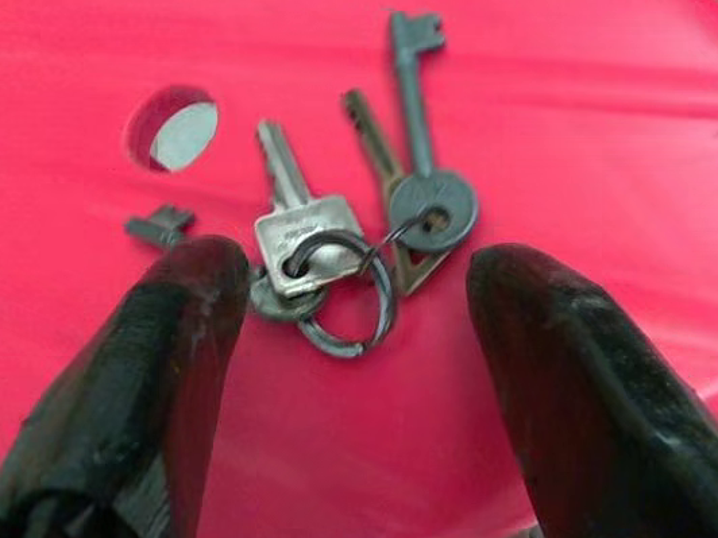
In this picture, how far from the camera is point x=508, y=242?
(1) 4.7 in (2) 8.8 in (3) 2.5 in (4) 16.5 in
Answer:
1
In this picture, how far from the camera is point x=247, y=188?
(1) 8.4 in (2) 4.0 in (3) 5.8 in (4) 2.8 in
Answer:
3
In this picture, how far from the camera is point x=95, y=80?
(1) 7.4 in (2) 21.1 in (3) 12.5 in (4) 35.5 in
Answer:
1
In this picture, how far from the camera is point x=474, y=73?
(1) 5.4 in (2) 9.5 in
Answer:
1
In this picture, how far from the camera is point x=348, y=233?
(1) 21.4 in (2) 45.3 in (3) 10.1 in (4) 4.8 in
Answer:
4
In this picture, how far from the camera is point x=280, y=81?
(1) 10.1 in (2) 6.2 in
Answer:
2
